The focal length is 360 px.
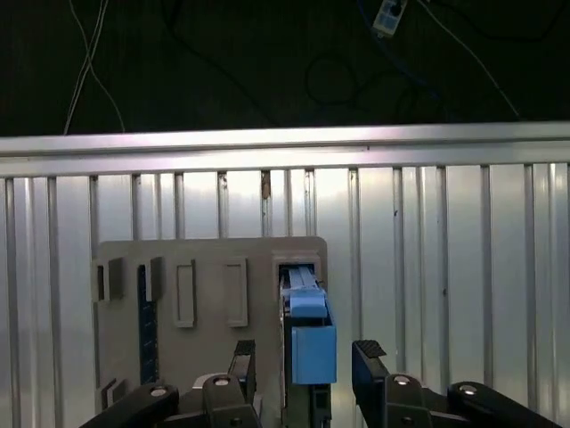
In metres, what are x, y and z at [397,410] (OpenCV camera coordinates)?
(0.031, 0.052, 0.094)

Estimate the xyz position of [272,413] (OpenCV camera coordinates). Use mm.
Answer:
(-10, 173, 312)

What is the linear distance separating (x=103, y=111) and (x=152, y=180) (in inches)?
39.24

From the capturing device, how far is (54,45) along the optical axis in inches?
45.53

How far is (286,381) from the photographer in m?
0.165

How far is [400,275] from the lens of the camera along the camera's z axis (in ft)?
1.052

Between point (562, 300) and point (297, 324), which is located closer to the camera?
point (297, 324)

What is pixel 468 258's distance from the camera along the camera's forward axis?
12.54 inches

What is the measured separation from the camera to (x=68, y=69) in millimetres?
1153

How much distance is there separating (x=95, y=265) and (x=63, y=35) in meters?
1.216

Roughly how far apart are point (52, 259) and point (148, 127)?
2.981 feet

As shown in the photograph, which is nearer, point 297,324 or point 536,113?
point 297,324

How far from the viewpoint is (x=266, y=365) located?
31.1 cm

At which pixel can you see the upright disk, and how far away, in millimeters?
(307, 308), 159 millimeters

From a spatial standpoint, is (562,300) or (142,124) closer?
(562,300)

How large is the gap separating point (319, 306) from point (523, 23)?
4.497ft

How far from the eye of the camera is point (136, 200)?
327mm

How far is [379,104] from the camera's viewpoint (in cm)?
111.9
